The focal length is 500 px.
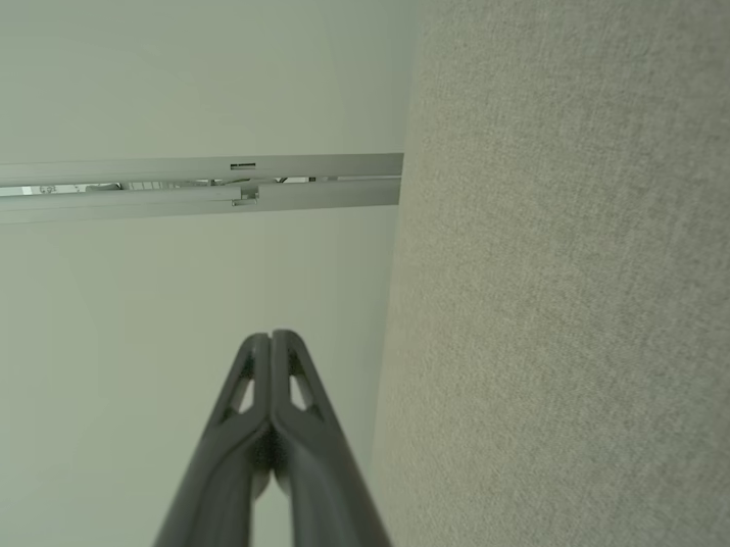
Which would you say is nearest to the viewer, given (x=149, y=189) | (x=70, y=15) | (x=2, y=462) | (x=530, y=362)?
(x=530, y=362)

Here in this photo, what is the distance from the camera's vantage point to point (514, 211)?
0.261 metres

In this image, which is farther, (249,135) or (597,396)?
(249,135)

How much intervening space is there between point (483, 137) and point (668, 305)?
0.464ft

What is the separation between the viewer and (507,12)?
0.270 m

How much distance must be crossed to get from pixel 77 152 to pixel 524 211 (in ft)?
1.998

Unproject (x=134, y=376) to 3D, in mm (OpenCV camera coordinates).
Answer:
(-371, 167, 760)

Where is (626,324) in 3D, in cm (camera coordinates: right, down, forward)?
(8.9, 1.8, 19.5)

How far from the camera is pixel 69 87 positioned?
59.8 cm

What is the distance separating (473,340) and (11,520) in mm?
959

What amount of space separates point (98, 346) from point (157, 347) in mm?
93

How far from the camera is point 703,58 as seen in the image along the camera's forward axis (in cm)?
16.9

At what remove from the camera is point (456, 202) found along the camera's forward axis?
32.2 cm

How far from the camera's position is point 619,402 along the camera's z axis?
0.197 m

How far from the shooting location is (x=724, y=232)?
16.3 centimetres

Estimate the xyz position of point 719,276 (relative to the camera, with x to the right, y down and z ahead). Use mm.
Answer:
(99, 1, 165)

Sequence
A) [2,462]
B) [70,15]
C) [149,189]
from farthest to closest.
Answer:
[2,462], [149,189], [70,15]

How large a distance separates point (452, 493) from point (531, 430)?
10.3 cm

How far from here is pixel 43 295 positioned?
0.669 m

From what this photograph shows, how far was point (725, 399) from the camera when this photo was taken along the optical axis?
163 mm

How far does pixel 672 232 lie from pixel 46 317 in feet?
2.505

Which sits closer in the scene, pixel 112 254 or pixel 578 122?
pixel 578 122

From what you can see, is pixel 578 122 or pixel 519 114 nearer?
pixel 578 122
